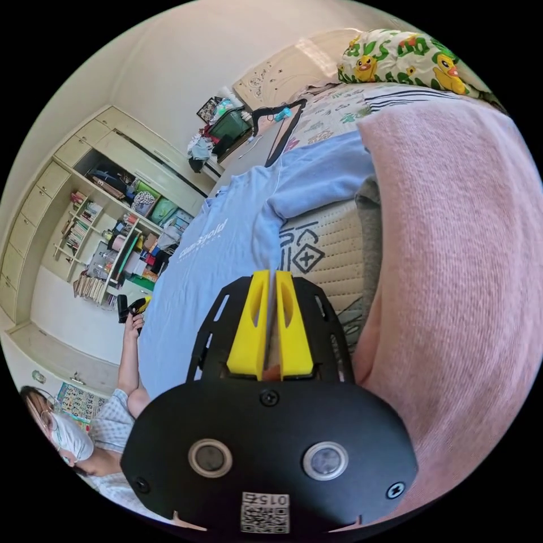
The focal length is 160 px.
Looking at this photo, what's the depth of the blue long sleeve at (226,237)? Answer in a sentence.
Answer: The depth of the blue long sleeve at (226,237) is 0.352 m.
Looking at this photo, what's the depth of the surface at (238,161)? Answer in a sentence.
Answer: The depth of the surface at (238,161) is 0.884 m.
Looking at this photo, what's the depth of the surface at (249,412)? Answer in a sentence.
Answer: The depth of the surface at (249,412) is 0.040 m.
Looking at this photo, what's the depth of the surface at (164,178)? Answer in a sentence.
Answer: The depth of the surface at (164,178) is 2.139 m.
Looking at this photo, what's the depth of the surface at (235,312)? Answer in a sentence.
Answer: The depth of the surface at (235,312) is 0.084 m.
